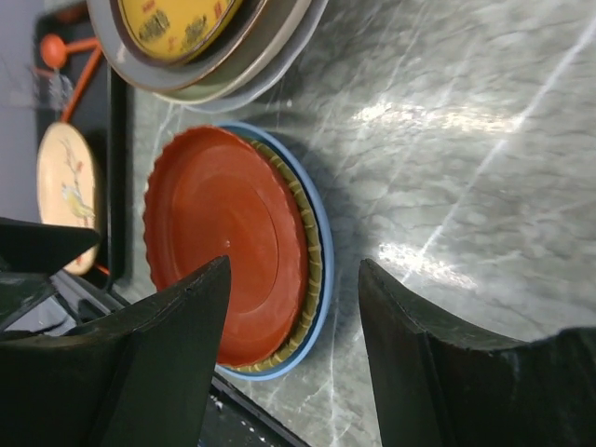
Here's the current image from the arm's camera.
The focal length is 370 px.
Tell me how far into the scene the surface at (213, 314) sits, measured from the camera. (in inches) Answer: It's about 4.8 inches away.
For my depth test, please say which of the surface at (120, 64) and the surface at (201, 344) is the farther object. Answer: The surface at (120, 64) is further.
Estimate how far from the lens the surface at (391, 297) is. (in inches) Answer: 3.9 inches or so.
